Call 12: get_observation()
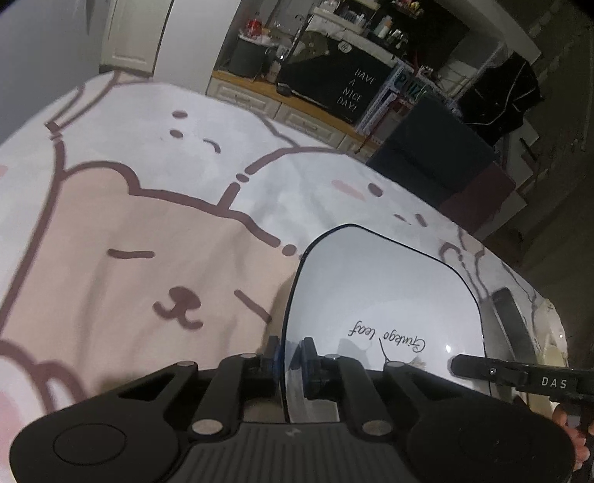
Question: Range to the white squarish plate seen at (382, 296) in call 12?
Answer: 194 mm.

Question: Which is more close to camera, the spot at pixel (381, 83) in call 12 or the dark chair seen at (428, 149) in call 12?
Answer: The dark chair seen at (428, 149) in call 12.

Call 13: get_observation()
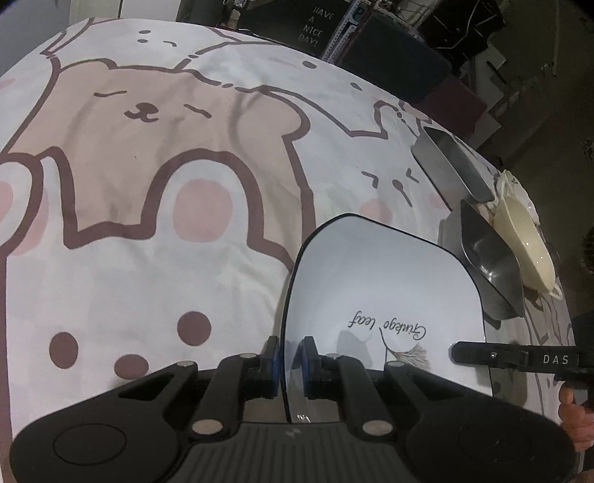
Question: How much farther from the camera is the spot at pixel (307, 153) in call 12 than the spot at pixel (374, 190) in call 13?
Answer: 77 mm.

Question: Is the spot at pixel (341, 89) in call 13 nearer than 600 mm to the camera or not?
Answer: Yes.

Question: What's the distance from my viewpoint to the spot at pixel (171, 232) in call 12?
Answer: 211 mm.

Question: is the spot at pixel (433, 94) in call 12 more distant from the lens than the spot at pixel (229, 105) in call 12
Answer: Yes.

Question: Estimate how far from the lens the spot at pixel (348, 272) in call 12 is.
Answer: 185 mm.

